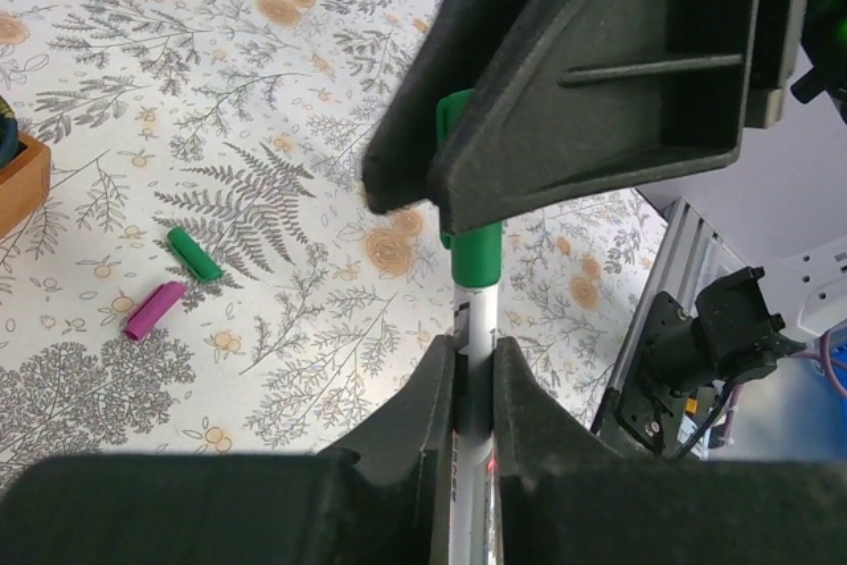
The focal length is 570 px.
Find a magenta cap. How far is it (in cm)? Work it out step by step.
Pixel: (167, 293)
Opposite edges: (128, 337), (178, 282)
Size in the image = √((178 - 128)² + (337 - 282)²) = 74 px
Physical size ≈ 4.2 cm
Depth = focal length · physical size / size in the image = 570 · 4.2 / 74 = 32.4 cm
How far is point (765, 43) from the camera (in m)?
0.139
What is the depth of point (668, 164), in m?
0.129
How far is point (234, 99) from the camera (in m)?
0.459
